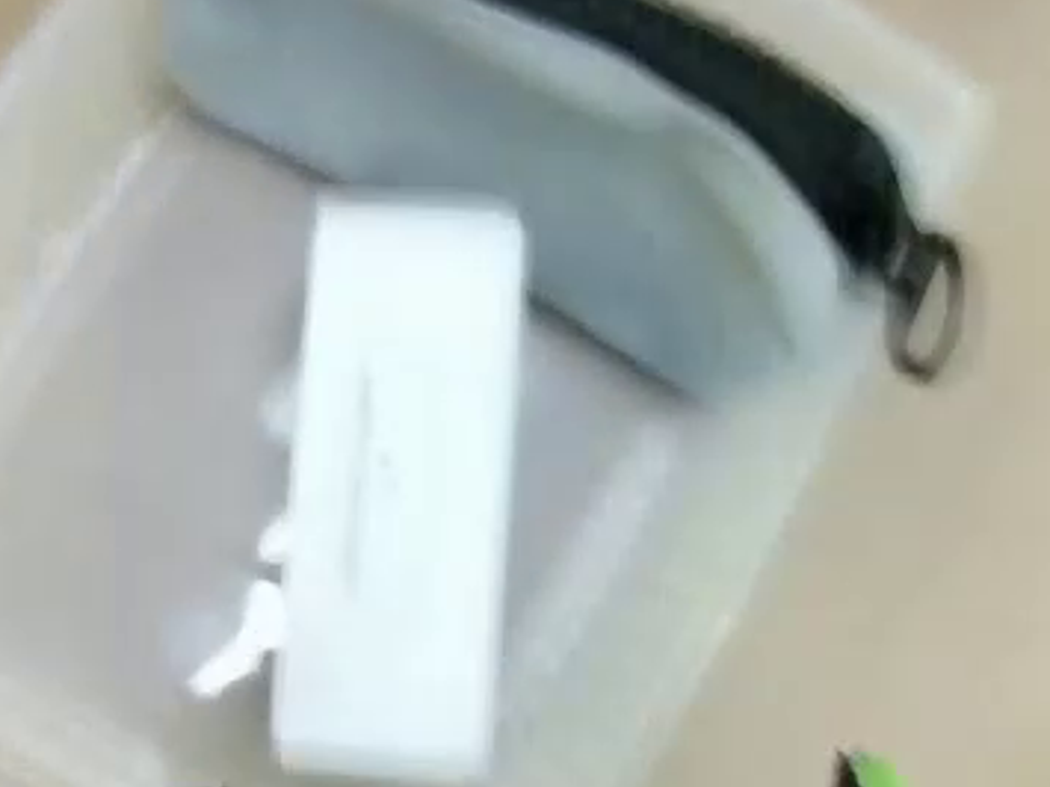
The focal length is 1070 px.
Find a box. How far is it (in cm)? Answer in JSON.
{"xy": [397, 486], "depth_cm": 24.0}
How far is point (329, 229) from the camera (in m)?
0.240
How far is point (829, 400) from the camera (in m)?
0.251
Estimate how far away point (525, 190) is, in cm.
27.0
